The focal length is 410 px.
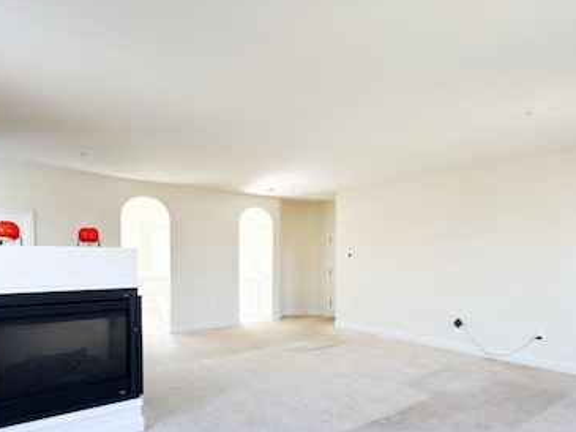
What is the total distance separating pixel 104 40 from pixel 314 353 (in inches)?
168

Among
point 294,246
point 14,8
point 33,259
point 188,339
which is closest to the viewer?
point 14,8

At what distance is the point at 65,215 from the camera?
6.90 meters

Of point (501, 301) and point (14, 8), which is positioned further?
point (501, 301)

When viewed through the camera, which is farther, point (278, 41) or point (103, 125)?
point (103, 125)

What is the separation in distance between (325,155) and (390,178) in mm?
1929

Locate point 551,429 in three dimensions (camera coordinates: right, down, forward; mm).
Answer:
(2086, 1688, 2781)

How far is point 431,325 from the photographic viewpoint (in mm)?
5891

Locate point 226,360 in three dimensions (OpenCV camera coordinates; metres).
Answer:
(-0.75, 1.90, 5.38)

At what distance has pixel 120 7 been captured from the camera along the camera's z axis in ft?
7.90

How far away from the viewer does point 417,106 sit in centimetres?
343

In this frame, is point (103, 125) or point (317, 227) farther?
point (317, 227)

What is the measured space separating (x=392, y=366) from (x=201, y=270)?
4.28 metres

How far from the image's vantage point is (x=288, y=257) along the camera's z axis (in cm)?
937

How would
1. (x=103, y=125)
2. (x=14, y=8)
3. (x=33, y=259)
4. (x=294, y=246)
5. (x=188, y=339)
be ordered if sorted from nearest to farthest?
(x=14, y=8)
(x=33, y=259)
(x=103, y=125)
(x=188, y=339)
(x=294, y=246)

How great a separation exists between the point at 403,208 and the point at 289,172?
1.92 m

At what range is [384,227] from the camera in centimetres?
690

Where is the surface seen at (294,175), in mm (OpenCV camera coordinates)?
(168, -566, 6508)

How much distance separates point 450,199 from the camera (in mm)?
5831

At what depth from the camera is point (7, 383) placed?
2.90 meters

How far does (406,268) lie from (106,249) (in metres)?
4.50

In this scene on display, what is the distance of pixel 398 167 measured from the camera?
5812 mm

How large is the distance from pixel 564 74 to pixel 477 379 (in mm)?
3147
